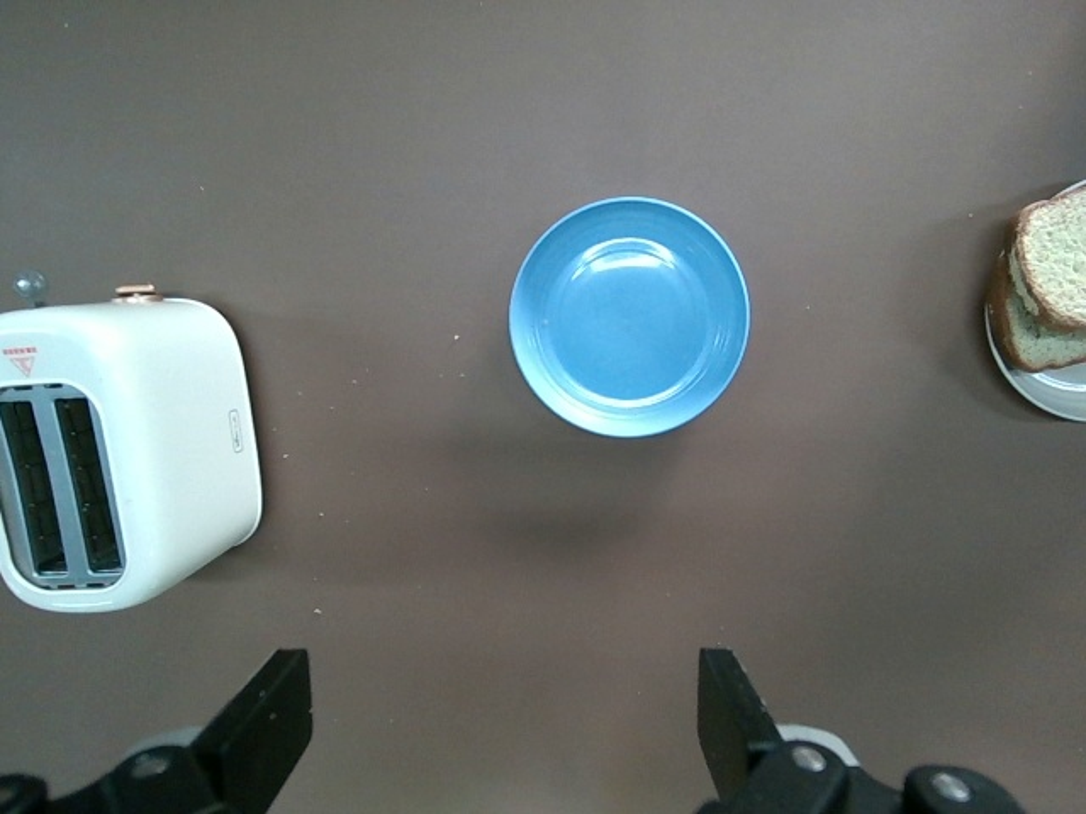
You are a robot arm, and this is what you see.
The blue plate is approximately 0.20 meters in width.
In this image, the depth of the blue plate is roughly 0.56 meters.
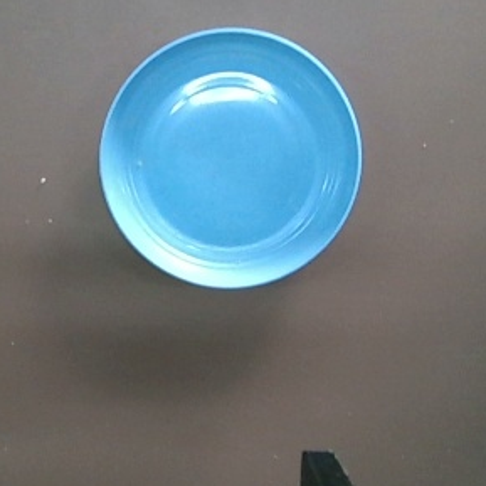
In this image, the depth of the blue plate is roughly 0.51 meters.
